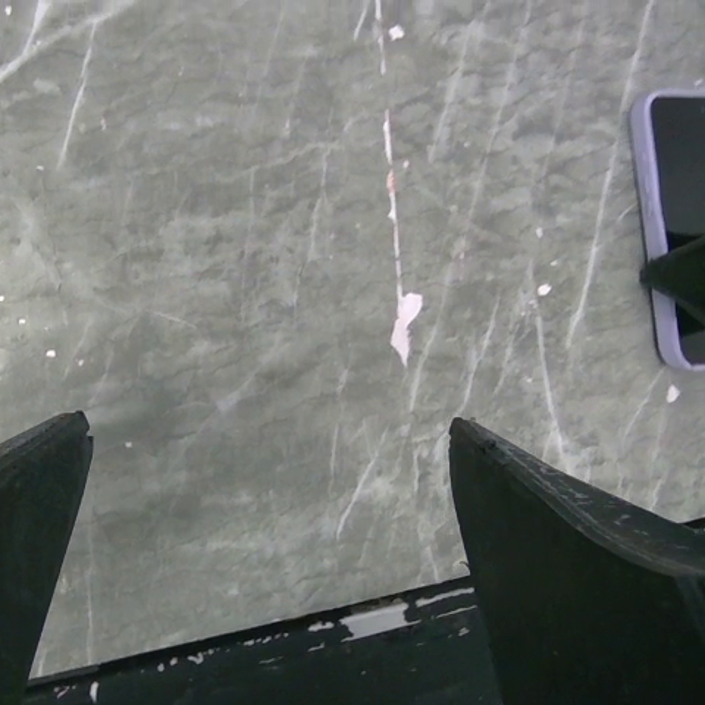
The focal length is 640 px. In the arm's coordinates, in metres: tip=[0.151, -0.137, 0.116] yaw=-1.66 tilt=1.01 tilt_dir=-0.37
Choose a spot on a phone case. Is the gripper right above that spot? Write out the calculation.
Phone case: pixel (642, 124)
Spot straight below the gripper: (166, 415)
Offset right in the image ≈ 0.250 m
Offset up in the image ≈ 0.157 m
Image right, in the arm's axes = (cos(yaw), sin(yaw)) = (cos(-1.66), sin(-1.66)) = (-0.089, -0.996)
Image up, in the arm's axes = (-sin(yaw), cos(yaw)) = (0.996, -0.089)
Move = offset right × image right + offset up × image up = 0.250 × (-0.089, -0.996) + 0.157 × (0.996, -0.089) = (0.134, -0.263) m
New position = tip + move = (0.151, -0.137) + (0.134, -0.263) = (0.285, -0.400) m
Length of the move = √(0.134² + (-0.263)²) = 0.295 m
Lined up (within 0.02 m)? 0.295 ≥ 0.02, so no
